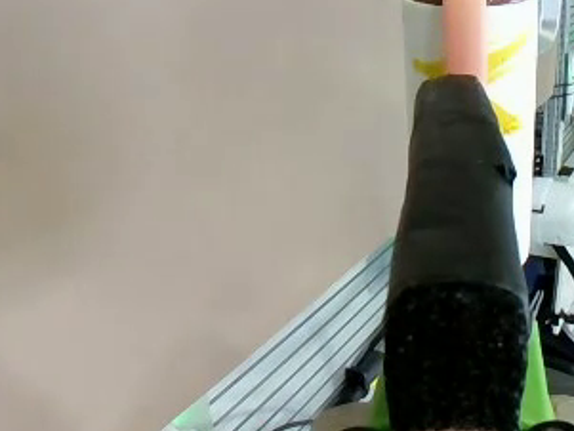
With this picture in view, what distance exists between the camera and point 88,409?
14.07 inches

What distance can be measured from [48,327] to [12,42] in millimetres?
135

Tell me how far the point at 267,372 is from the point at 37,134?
1.722ft

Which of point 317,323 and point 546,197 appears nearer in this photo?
point 317,323

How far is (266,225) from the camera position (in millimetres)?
473

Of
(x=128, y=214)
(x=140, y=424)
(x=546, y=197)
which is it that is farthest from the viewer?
(x=546, y=197)

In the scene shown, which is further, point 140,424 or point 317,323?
point 317,323

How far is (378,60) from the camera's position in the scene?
0.57 meters

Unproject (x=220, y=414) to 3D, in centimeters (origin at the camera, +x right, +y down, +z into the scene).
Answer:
(-7.3, 20.5, 69.7)

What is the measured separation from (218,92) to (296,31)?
0.09 meters

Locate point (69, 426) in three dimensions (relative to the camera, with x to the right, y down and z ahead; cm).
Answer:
(-11.7, 11.2, 34.6)

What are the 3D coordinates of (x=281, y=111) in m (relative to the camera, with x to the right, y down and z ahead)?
(-0.004, -0.070, 0.464)

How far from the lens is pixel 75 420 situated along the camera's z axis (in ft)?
1.15

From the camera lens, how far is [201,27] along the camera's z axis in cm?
38.0

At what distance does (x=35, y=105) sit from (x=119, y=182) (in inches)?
2.68

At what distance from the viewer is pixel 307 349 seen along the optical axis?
0.85m

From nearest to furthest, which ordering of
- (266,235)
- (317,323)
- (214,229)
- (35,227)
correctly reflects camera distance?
(35,227) < (214,229) < (266,235) < (317,323)

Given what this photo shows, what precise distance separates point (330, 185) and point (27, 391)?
11.67 inches

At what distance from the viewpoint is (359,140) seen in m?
0.57

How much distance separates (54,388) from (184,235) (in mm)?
118

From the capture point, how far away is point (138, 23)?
1.109ft

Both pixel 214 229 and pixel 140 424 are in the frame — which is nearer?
pixel 140 424

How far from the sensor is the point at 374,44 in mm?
560
